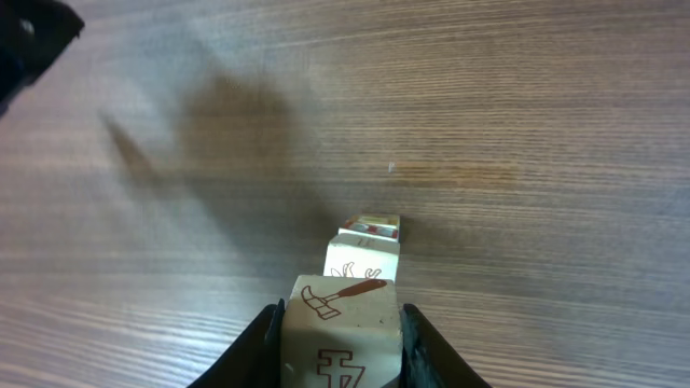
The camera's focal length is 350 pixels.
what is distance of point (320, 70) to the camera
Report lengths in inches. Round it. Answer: I'd say 11 inches.
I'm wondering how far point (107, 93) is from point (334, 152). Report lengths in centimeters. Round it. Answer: The distance is about 21 centimeters.
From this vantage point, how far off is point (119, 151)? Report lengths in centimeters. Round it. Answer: 31 centimeters from the camera.
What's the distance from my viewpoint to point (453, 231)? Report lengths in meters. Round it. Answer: Somewhere near 0.25 meters.
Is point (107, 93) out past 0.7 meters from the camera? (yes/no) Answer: No.
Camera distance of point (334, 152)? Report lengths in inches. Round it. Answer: 11 inches from the camera.
